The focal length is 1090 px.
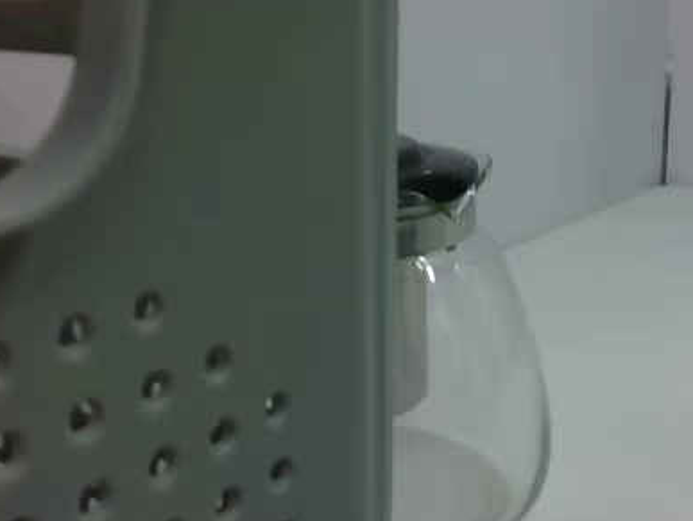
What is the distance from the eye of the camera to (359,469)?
17.1 cm

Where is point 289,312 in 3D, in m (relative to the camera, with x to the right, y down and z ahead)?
(-0.008, 0.007, 0.151)

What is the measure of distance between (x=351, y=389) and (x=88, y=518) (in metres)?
0.050

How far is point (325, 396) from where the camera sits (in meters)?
0.161

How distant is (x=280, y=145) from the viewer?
144 mm

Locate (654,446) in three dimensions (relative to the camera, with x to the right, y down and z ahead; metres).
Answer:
(0.114, 0.069, 0.397)

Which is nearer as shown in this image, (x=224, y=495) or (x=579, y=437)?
(x=224, y=495)

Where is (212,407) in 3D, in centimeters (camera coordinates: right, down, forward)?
(-1.7, 1.9, 14.2)

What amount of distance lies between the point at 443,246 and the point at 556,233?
0.393 meters

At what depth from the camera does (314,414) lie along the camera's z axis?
15.9 centimetres

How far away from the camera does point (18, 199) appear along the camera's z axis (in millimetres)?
106

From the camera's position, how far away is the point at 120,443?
13.0cm

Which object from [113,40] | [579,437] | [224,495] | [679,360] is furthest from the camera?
[679,360]

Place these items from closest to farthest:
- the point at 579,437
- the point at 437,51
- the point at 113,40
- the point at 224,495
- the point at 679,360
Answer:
the point at 113,40 → the point at 224,495 → the point at 579,437 → the point at 679,360 → the point at 437,51

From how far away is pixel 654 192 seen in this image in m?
0.778

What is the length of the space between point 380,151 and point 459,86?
43.7 cm

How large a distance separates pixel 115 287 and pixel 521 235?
21.91 inches

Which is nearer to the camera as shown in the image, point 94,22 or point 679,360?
point 94,22

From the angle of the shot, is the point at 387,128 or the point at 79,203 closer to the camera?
the point at 79,203

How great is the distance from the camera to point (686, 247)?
64.3 cm

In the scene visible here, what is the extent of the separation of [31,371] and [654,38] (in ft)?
2.282

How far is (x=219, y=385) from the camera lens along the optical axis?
14.2cm

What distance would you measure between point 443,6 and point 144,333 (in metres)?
0.468
